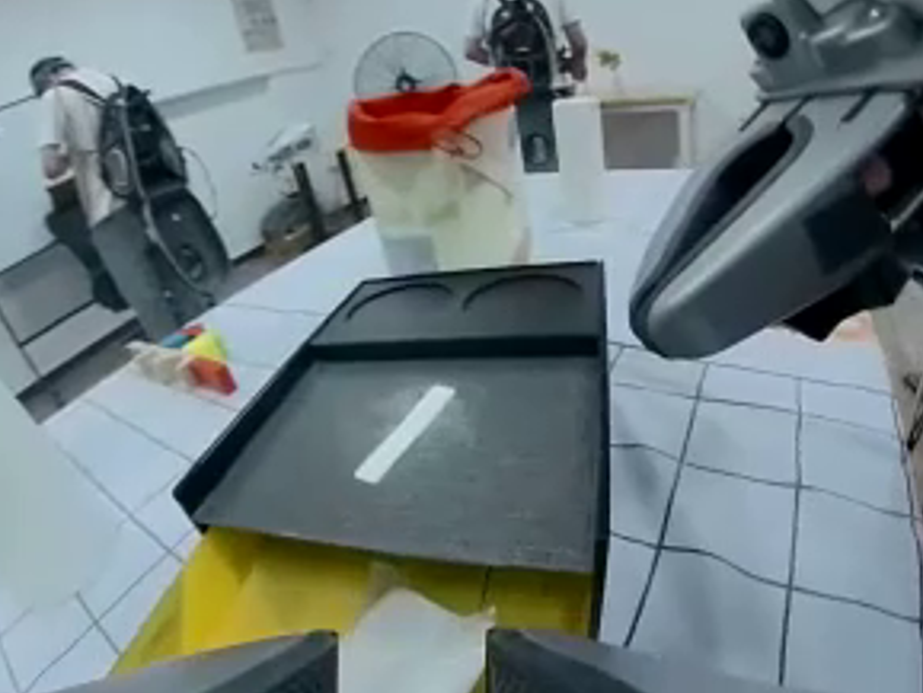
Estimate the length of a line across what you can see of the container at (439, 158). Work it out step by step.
Real size ≈ 16.2 cm
Edge pixels: (361, 178), (518, 167)
Size in the image = √((518 - 361)² + (178 - 167)²) = 157 px
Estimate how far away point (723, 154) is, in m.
0.155
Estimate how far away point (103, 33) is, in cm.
251.9
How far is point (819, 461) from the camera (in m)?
0.238
